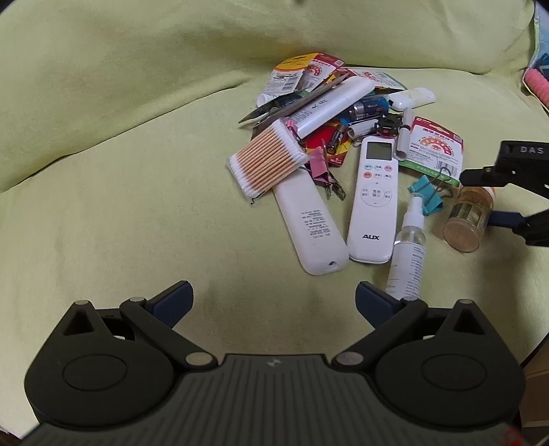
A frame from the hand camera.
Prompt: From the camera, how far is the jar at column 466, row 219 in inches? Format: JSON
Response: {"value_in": 7.2}

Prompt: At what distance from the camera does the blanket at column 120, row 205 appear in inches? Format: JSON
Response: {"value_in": 10.7}

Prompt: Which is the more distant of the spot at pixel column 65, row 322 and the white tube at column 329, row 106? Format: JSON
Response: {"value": "white tube at column 329, row 106"}

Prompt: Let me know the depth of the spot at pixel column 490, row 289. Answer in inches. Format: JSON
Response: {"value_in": 7.2}

